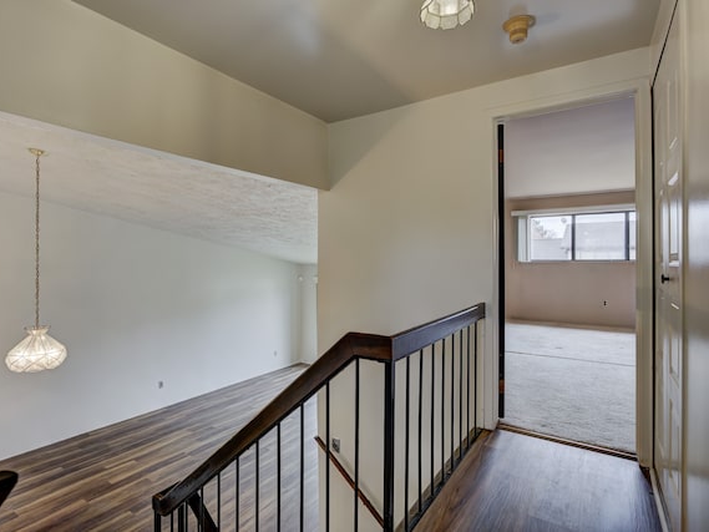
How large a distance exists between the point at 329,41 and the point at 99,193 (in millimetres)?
4061

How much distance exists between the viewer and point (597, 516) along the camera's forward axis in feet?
5.63

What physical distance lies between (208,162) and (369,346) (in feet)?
5.47

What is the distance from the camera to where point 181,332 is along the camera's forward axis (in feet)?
22.6

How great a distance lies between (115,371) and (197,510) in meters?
4.82

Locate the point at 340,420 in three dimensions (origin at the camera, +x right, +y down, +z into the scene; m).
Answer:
(-0.12, 1.34, 3.25)

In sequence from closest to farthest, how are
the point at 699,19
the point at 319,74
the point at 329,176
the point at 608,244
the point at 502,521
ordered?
the point at 699,19 → the point at 502,521 → the point at 319,74 → the point at 329,176 → the point at 608,244

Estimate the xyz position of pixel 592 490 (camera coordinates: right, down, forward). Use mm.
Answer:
(1198, 1129, 1903)

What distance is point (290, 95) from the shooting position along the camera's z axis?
272 cm

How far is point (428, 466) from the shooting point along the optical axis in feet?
9.05

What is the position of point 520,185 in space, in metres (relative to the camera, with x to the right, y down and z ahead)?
(2.66, -1.31, 6.06)

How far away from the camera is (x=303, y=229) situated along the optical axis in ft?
18.9

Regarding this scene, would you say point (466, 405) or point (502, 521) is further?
point (466, 405)

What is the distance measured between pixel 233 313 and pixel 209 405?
1873mm

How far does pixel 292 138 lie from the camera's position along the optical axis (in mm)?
2947

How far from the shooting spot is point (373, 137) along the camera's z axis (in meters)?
3.06

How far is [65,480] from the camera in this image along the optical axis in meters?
4.53

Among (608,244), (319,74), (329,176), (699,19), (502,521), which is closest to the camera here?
(699,19)

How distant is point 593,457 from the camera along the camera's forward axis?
221 cm

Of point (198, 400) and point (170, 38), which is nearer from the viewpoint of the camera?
point (170, 38)

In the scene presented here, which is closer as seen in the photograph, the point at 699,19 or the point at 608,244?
the point at 699,19

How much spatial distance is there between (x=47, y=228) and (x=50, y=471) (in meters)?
3.23

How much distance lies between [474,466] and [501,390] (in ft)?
2.22
